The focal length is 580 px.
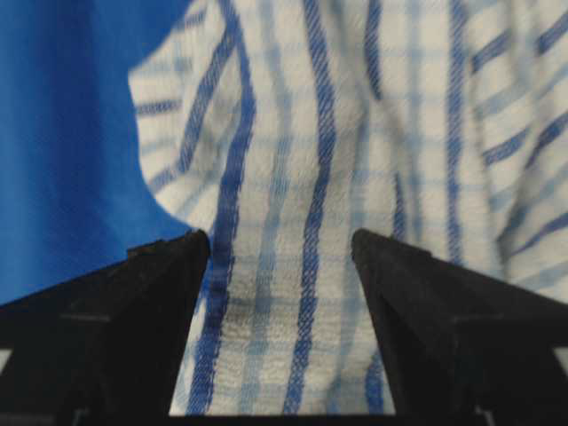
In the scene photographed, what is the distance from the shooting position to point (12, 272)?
197mm

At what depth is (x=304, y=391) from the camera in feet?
0.560

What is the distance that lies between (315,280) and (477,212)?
53 millimetres

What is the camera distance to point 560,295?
0.182 metres

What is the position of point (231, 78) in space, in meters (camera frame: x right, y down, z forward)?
(-0.015, -0.044, 0.176)

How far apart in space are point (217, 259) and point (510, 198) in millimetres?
91

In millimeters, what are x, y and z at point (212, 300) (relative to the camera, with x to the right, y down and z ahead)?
(-20, 24, 173)

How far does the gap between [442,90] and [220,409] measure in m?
0.115

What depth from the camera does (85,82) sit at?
197 millimetres

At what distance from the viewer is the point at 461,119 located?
0.562 ft

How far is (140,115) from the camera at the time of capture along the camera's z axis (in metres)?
0.195

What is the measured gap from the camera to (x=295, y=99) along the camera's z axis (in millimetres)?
165

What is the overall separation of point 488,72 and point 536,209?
0.048 meters

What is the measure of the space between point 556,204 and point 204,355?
0.393ft

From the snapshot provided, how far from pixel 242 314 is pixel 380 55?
8.8 centimetres

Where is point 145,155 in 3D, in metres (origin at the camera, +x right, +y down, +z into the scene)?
(-0.046, -0.022, 0.195)

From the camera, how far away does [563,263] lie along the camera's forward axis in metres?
0.182

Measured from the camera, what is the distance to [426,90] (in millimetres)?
173
